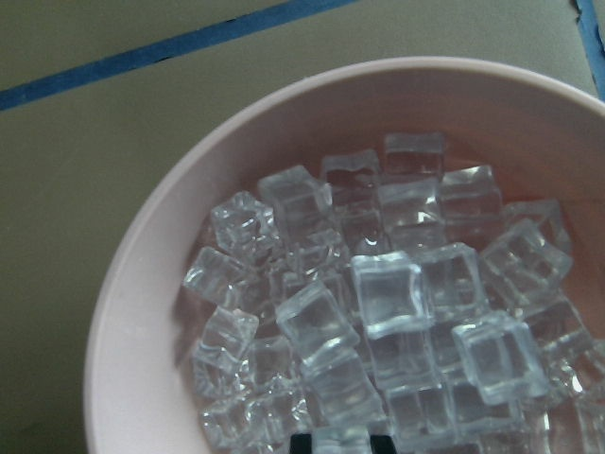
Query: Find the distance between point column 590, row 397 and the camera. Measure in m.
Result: Around 0.171 m.
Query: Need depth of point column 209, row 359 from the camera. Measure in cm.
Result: The camera is 17.4 cm from point column 209, row 359.
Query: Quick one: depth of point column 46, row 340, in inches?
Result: Depth: 9.1 in.
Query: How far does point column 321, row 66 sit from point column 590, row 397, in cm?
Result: Just about 18.9 cm.
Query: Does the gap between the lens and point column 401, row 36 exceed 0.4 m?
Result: No
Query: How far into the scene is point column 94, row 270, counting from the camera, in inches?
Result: Estimated at 9.1 in.
